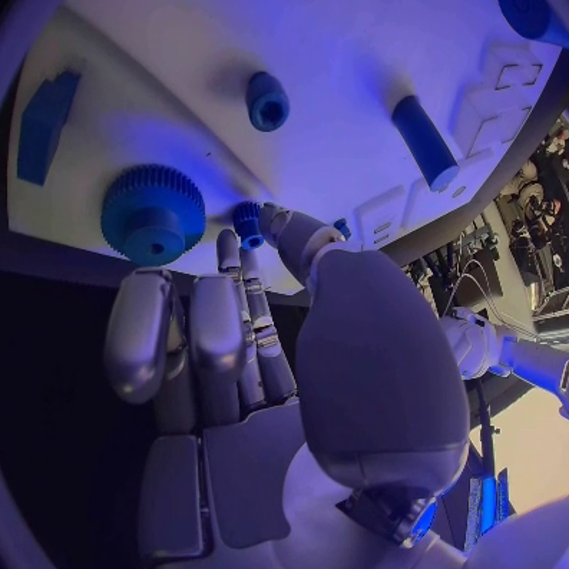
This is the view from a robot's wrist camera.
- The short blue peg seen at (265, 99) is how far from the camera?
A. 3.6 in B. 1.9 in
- B
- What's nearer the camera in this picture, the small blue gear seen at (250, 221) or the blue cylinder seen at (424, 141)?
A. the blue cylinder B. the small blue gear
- A
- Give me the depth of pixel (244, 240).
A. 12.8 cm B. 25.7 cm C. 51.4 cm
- A
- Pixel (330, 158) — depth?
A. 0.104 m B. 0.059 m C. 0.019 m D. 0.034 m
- A
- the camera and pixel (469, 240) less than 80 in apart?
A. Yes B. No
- A
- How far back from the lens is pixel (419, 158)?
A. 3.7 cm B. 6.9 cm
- B
